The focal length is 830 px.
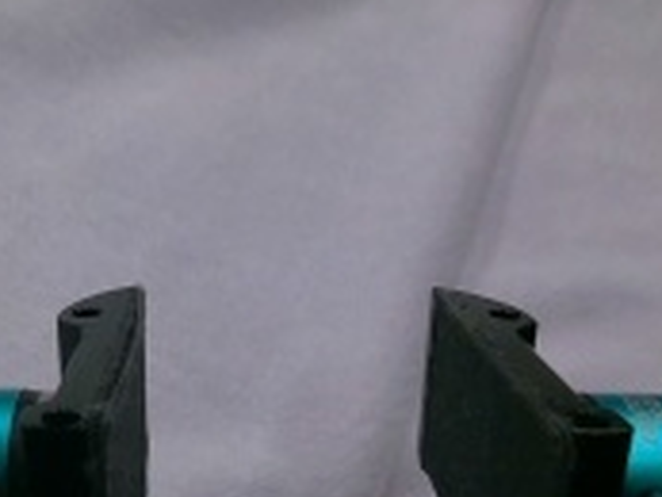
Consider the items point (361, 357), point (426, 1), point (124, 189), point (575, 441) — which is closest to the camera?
point (575, 441)

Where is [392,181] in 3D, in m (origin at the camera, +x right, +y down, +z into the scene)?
(0.015, -0.018, 0.231)

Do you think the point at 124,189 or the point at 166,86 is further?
the point at 166,86

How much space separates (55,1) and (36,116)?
49 mm

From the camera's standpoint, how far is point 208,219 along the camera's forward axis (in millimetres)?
212

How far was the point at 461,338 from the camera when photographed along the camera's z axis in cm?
9.8

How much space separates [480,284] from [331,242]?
0.125 ft

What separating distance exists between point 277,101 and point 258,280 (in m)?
0.07

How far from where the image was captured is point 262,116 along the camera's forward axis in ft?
0.79

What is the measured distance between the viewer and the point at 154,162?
0.728ft

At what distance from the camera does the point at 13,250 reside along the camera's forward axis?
193 mm

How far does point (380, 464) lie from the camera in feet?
0.57

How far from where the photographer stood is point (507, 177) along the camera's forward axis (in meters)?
0.24

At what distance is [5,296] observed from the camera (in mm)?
185

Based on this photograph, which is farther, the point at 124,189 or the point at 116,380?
the point at 124,189

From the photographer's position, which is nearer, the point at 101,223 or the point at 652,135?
the point at 101,223

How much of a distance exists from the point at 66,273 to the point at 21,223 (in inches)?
0.77

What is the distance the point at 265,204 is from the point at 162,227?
29 mm

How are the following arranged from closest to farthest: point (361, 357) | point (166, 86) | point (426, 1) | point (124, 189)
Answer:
point (361, 357), point (124, 189), point (166, 86), point (426, 1)

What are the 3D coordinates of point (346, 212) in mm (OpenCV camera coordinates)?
(3, -9, 222)

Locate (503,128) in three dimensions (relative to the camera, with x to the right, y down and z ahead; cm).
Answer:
(4.8, -3.4, 25.2)

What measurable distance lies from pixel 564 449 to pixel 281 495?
0.325 ft

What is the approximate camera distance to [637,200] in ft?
0.80
